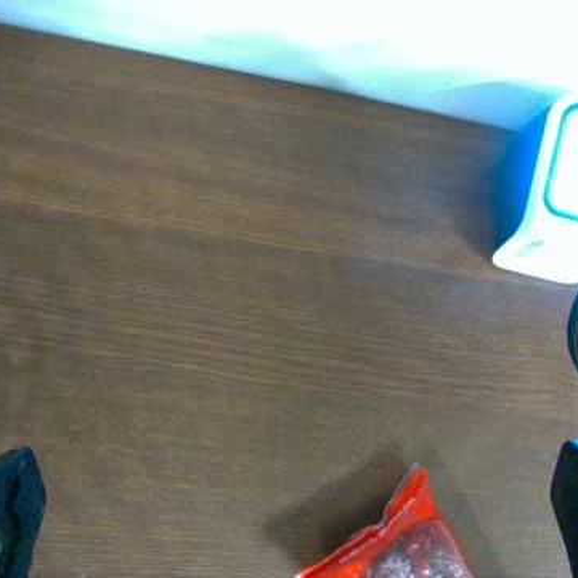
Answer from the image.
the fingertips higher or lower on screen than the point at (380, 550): Higher
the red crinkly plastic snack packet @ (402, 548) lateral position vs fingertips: Right by 6.3 cm
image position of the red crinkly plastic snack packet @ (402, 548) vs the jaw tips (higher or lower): Lower
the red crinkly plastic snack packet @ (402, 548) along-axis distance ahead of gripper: 15.4 cm
